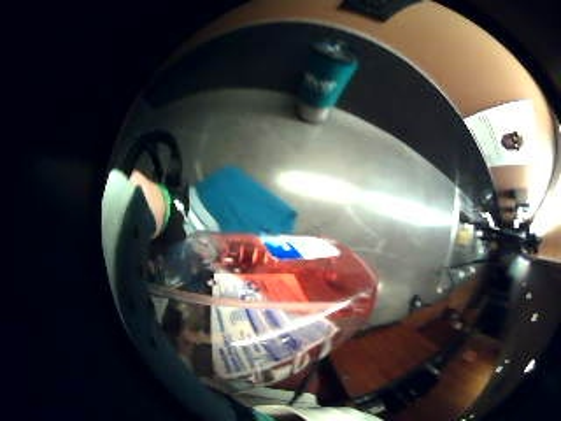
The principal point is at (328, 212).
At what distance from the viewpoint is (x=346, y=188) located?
0.321 metres

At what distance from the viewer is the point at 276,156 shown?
27.7 centimetres

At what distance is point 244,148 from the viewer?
258 millimetres

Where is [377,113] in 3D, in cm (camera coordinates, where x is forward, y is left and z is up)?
(30.1, -12.7, 25.7)

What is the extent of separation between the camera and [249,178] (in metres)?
0.256

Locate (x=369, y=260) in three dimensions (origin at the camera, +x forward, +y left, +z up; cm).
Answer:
(34.3, -10.2, -12.2)

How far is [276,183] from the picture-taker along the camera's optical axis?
27.6 cm

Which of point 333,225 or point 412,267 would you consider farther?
point 412,267

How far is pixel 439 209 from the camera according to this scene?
0.434 metres

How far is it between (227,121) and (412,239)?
1.988 ft

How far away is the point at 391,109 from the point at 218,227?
47.6 cm

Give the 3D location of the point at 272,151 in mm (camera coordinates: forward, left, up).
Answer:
(275, 120, 129)

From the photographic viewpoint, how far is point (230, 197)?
240mm

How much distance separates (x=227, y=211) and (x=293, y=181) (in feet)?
0.493

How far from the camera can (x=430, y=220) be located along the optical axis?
0.416m

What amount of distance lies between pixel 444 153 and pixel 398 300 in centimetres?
52.0

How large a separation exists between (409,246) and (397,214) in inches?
4.52

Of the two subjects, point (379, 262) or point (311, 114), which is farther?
point (379, 262)

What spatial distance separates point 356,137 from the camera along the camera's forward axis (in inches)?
12.93

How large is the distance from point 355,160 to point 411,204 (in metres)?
0.215

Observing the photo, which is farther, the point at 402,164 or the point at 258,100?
the point at 402,164
